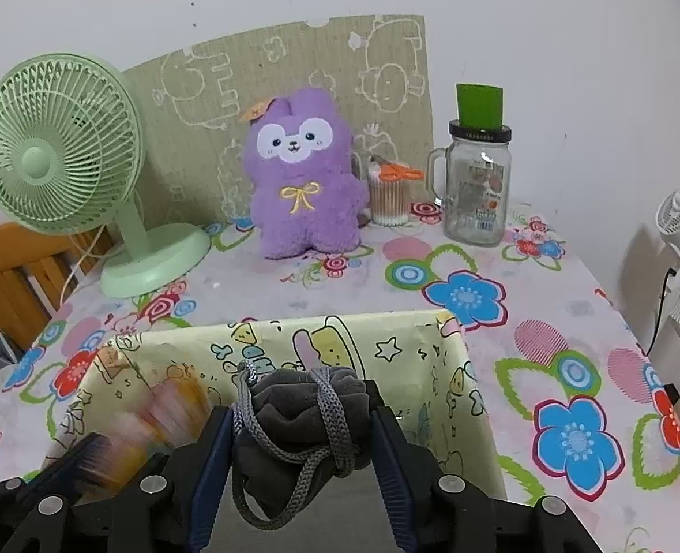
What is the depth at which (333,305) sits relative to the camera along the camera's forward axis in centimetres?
33.9

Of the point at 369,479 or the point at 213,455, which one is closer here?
the point at 213,455

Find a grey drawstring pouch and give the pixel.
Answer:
(293, 422)

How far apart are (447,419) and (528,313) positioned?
0.208m

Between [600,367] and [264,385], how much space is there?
0.280m

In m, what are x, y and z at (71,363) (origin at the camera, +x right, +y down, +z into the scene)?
(-0.293, 0.086, 0.300)

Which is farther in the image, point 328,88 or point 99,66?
point 328,88

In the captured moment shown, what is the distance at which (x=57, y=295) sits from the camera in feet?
1.892

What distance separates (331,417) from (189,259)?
382mm

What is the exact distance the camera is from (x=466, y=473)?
111mm

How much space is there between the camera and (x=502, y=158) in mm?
347

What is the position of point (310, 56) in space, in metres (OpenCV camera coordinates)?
(-0.030, -0.297, 0.410)

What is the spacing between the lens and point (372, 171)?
0.437 metres

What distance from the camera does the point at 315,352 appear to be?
175 mm

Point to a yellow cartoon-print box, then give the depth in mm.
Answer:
(420, 324), 169 mm

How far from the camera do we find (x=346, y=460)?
106 millimetres

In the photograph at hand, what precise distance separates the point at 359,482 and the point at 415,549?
0.468 feet

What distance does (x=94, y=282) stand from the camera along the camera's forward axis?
0.440 metres

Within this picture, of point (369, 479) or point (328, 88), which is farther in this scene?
point (328, 88)
